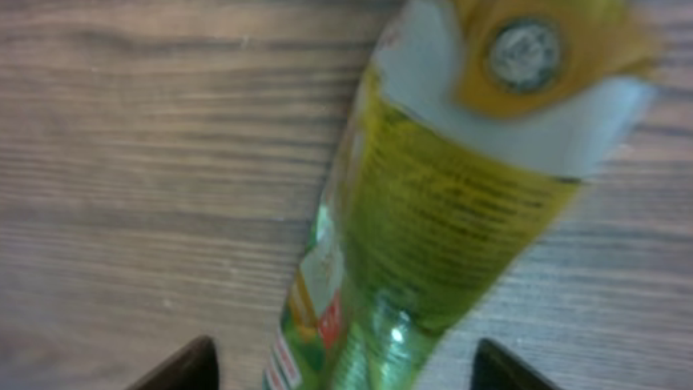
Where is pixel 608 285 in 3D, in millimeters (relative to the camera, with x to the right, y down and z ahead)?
(79, 27, 130)

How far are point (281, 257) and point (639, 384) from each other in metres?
0.129

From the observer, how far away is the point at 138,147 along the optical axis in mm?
154

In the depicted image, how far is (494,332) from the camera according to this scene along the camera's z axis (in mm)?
148

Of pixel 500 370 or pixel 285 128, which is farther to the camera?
pixel 285 128

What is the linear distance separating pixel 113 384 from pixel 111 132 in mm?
149

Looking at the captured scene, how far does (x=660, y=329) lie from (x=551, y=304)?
0.032 m

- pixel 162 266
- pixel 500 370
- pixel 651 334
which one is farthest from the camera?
pixel 162 266

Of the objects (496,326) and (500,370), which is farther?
(496,326)

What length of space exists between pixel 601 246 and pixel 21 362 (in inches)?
11.75

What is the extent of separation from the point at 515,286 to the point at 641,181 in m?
0.048

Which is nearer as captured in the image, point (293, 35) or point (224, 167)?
point (293, 35)

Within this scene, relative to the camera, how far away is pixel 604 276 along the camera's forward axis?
12.9cm

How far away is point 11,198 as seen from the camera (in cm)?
18.4

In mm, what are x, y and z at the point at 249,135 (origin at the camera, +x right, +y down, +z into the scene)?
(-32, -19, 140)

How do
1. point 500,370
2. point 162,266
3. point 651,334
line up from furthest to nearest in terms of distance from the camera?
point 162,266, point 651,334, point 500,370

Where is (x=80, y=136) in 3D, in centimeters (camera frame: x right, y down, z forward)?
(-9.9, -2.2, 15.9)

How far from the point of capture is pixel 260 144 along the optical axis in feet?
0.462

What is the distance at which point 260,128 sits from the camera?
0.454ft

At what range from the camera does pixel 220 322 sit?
0.601ft

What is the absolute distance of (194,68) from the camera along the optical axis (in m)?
0.135

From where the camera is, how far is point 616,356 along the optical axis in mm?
140

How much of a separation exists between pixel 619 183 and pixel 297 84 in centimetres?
9.4
